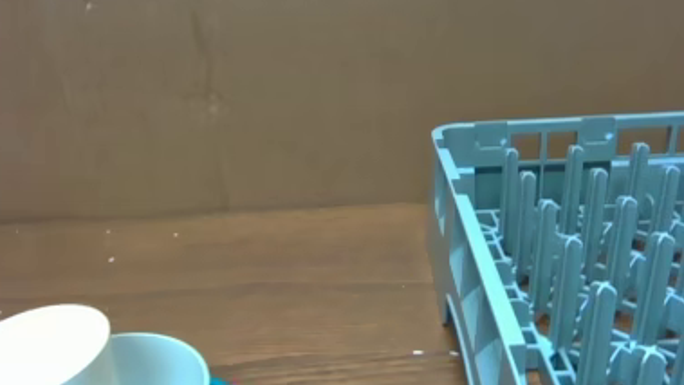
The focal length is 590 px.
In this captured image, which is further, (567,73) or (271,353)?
(567,73)

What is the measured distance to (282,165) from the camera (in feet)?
2.067

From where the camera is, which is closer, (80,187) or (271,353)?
(271,353)

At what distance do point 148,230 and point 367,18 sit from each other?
1.026ft

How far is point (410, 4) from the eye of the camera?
56.3cm

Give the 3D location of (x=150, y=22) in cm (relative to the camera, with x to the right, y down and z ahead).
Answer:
(-18.5, -16.3, 57.4)

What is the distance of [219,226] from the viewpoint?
24.35 inches

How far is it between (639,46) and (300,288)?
1.316 ft

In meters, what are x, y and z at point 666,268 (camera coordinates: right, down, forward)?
(0.188, 0.044, 0.334)

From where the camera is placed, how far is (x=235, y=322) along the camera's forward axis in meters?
0.451

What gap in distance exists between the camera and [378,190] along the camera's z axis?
0.639 metres

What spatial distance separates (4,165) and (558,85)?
0.592 metres

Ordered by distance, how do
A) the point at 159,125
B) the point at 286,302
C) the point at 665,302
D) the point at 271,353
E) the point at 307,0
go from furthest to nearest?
the point at 159,125
the point at 307,0
the point at 286,302
the point at 271,353
the point at 665,302

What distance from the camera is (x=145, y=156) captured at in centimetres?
62.9

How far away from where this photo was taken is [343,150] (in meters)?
0.622

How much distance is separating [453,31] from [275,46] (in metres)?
0.174

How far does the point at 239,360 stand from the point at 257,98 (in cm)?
28.9

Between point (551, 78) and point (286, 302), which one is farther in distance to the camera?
point (551, 78)

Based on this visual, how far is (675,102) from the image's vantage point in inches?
23.34

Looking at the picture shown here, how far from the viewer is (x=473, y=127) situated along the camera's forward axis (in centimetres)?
53.6

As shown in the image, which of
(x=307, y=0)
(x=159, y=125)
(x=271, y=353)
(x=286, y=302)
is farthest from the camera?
(x=159, y=125)

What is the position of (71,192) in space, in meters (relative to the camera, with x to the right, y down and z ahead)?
(-0.300, 0.001, 0.649)

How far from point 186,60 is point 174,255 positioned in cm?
19.3
